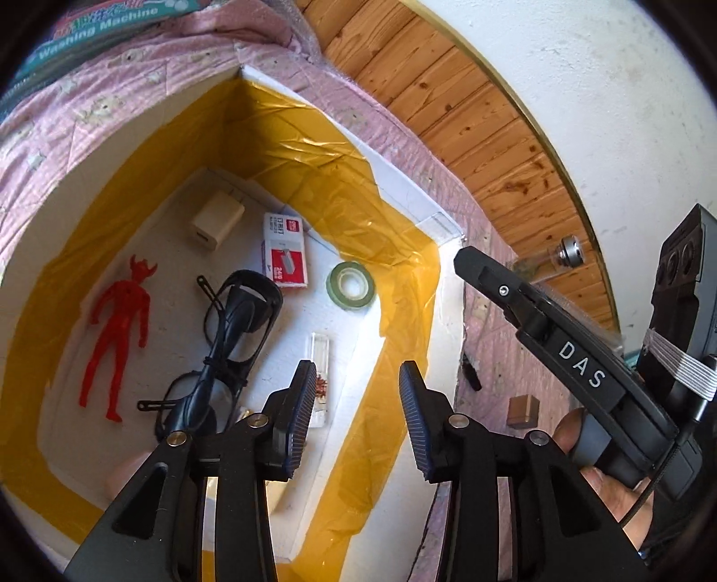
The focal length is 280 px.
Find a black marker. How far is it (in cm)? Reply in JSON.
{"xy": [471, 375], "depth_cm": 35.2}
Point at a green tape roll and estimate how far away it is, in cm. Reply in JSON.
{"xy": [351, 285], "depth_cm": 28.0}
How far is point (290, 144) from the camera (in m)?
0.182
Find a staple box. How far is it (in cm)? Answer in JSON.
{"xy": [285, 262], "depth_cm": 22.9}
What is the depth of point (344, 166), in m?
0.191
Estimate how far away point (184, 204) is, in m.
0.194
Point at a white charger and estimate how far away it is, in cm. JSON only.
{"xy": [218, 220], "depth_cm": 19.7}
